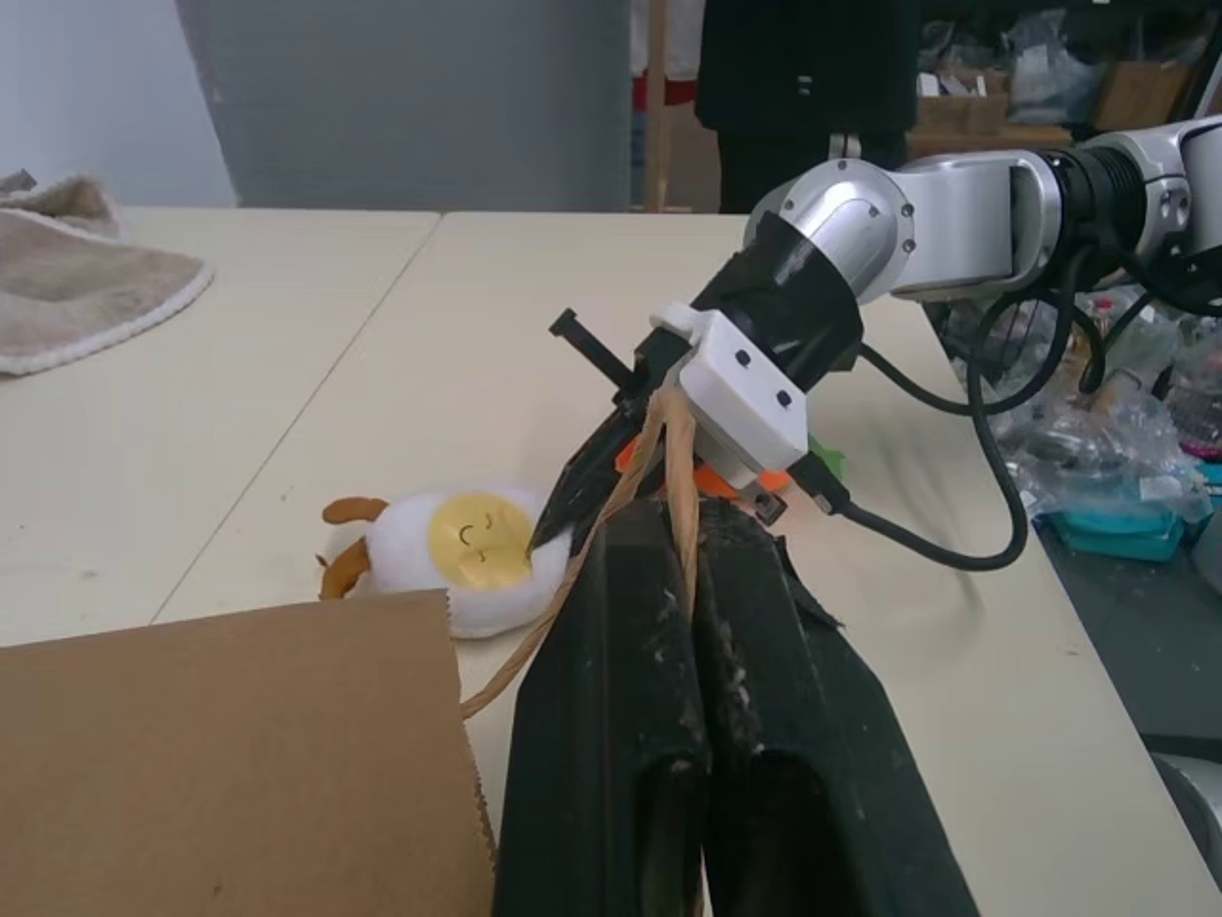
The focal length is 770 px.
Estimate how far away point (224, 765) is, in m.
0.11
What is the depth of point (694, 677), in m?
0.06
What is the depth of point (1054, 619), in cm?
31.6
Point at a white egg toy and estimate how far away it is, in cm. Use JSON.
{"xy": [461, 543], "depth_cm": 29.6}
